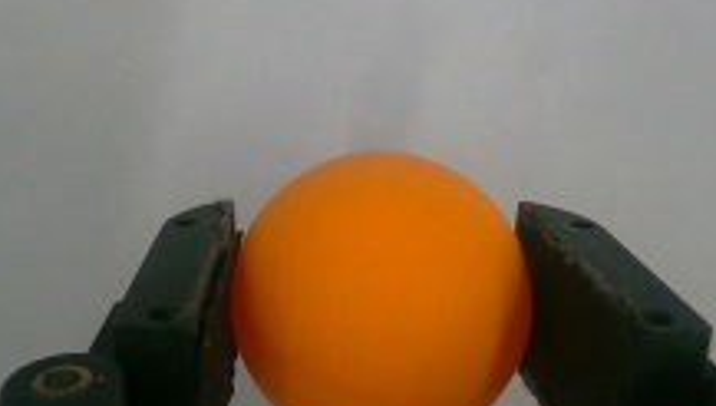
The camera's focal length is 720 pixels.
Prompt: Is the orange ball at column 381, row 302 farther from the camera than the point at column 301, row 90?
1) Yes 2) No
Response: 2

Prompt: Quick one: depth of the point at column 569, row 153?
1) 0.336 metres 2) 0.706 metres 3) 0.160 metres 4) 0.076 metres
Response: 3

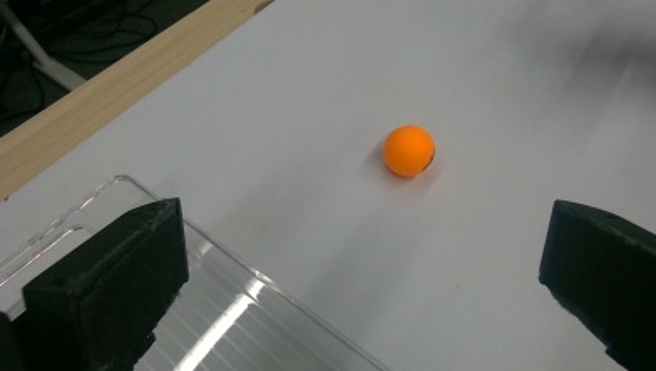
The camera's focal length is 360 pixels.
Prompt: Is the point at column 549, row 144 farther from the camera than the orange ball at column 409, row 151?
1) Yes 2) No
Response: 1

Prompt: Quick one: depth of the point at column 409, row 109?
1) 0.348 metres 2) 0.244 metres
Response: 1

